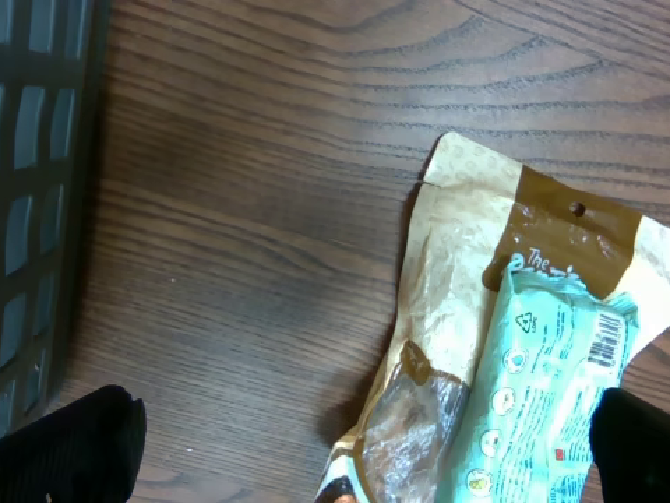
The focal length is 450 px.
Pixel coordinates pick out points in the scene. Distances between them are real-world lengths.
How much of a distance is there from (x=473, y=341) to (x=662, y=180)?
128 millimetres

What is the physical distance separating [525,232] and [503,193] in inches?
0.84

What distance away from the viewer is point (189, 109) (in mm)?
216

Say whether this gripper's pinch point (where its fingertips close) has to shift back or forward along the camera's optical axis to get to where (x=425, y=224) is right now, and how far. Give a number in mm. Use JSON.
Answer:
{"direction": "forward", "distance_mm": 117}

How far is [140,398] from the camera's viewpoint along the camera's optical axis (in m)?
0.259

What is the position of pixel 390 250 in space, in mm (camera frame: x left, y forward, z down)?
(-29, 233, 0)

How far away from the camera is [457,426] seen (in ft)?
0.689

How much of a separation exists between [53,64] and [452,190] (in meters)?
0.165

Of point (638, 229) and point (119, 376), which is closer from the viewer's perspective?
point (638, 229)

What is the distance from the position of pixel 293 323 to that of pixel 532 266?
0.125 meters

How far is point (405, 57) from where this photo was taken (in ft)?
0.683

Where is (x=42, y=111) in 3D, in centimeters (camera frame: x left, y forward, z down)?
(9.6, 15.2, -4.6)

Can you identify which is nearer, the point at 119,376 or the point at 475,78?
the point at 475,78

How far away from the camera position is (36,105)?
148mm

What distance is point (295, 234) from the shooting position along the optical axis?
23.2 centimetres

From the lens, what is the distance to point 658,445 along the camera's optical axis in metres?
0.071

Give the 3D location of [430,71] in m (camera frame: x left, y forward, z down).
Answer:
(-0.045, 0.210, -0.084)

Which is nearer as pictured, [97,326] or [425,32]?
[425,32]

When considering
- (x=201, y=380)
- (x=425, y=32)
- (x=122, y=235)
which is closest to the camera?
(x=425, y=32)

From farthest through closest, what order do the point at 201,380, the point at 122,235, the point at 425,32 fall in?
the point at 201,380 > the point at 122,235 > the point at 425,32

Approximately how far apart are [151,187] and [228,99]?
0.190 ft

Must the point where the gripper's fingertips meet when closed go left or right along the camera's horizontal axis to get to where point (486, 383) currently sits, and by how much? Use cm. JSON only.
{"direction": "right", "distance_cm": 6.5}

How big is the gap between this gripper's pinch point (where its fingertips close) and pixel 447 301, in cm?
12.5

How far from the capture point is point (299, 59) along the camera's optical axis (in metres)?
0.209

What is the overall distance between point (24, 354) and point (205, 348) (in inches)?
3.34

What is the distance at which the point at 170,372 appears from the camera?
10.01 inches

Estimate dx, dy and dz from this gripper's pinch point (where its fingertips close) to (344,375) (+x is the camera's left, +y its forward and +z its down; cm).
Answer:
(-0.2, 15.8, 3.5)
